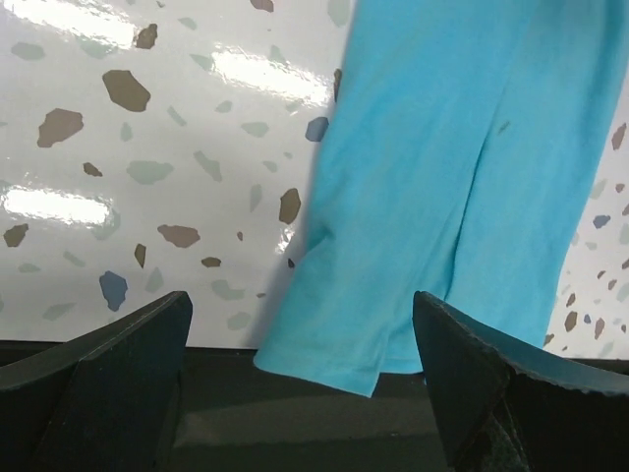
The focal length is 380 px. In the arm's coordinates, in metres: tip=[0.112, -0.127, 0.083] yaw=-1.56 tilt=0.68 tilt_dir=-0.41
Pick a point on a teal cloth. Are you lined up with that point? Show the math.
Teal cloth: pixel (462, 149)
Going straight down, the gripper lands at: (262, 252)
Offset right in the picture ≈ 0.132 m
Offset up in the picture ≈ 0.059 m
Picture right, in the arm's axes = (cos(yaw), sin(yaw)) = (cos(-1.56), sin(-1.56)) = (0.011, -1.000)
Picture up, in the arm's axes = (-sin(yaw), cos(yaw)) = (1.000, 0.011)
Move = offset right × picture right + offset up × picture up = 0.132 × (0.011, -1.000) + 0.059 × (1.000, 0.011) = (0.060, -0.131) m
Goal = tip + move = (0.112, -0.127) + (0.060, -0.131) = (0.172, -0.258) m
Length of the move = √(0.060² + (-0.131)²) = 0.144 m
Lined up (within 0.02 m)? 0.144 ≥ 0.02, so no
